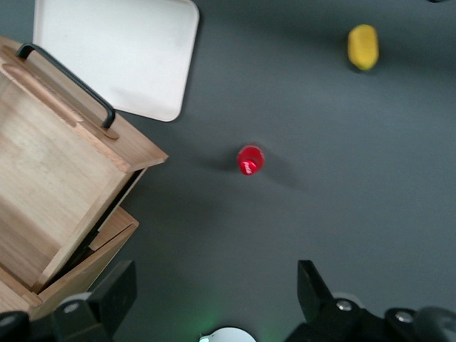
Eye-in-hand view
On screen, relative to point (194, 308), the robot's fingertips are higher.
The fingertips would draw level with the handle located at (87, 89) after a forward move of 10.1 inches.
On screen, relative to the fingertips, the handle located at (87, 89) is higher.
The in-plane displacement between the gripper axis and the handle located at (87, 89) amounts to 7.8 inches to the left and 5.5 inches up.
